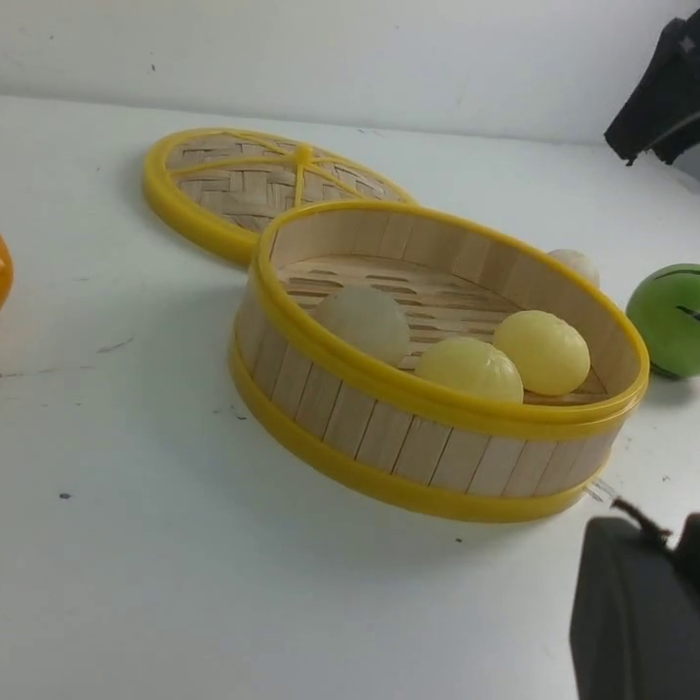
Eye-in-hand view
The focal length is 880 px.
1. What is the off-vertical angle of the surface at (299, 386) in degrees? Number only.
2
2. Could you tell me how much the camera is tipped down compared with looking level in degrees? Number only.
30
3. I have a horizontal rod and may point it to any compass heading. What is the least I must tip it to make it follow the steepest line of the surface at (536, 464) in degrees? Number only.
89
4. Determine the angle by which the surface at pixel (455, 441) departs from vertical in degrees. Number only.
2
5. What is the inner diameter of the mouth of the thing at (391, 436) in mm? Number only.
216
